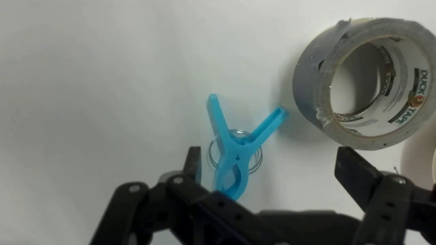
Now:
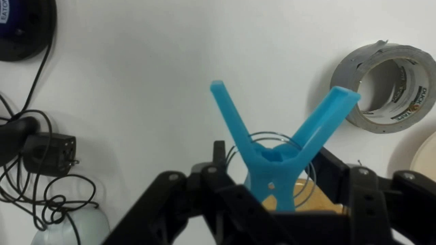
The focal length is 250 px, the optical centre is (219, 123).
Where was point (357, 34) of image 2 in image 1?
[309, 19]
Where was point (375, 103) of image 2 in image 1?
[360, 102]
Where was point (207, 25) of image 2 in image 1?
[110, 60]
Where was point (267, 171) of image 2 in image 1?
moved
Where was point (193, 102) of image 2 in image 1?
[128, 162]
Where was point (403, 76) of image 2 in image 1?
[387, 58]
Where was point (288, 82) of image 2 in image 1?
[240, 103]
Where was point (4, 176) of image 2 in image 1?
out of view
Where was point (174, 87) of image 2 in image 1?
[96, 150]
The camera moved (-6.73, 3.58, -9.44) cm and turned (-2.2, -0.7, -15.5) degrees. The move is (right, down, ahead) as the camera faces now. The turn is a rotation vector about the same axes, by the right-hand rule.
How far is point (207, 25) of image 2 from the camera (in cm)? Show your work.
Same point in image 1: (110, 60)
Lens distortion: small
With the camera's turn undone = (110, 60) rotated by (2.2, 0.7, 15.5) degrees = (134, 23)
Disparity in x = 134 - 207 = -73 px
Pixels from centre = 134 - 219 = -85 px
Depth = (focal length * move right - pixels from centre * move ahead) / disparity = (250 * (-6.73) - (-85) * (-9.44)) / (-73) = (-1682.5 - 802.4) / (-73) = -2484.9 / (-73) = 34.0 cm
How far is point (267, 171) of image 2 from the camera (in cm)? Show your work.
Same point in image 1: it moved, so can't triangulate
Depth: about 14.9 cm
